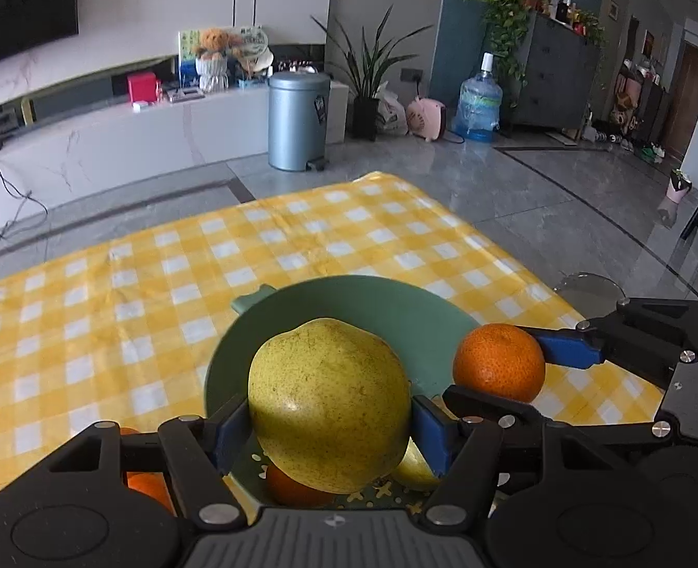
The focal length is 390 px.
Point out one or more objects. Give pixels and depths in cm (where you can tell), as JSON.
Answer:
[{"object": "yellow checked cloth", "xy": [125, 301], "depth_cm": 36.1}, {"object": "green bowl", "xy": [364, 301], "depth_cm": 30.5}, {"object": "yellow-green pear", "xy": [330, 402], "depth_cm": 11.5}, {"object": "orange fruit", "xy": [148, 485]}]

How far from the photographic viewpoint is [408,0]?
179.9 centimetres

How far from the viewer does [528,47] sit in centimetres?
203.5

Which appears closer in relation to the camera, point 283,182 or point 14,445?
point 14,445

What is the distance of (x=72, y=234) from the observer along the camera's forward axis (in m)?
1.131

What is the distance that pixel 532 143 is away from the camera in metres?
2.529

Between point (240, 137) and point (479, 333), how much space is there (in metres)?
1.668

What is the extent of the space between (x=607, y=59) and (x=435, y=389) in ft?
14.670

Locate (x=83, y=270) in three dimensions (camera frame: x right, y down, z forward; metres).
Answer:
(-0.322, -0.022, 0.389)

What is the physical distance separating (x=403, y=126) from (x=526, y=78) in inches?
42.03

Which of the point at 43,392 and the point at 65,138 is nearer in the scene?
the point at 43,392

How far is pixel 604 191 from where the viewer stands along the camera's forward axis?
2.057 m

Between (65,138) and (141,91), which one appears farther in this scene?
(141,91)

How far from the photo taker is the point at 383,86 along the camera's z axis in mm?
1937

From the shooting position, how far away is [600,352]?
0.150 meters

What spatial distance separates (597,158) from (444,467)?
3.521 meters

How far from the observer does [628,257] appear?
4.703ft

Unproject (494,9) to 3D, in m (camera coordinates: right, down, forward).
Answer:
(0.974, -1.836, 1.956)
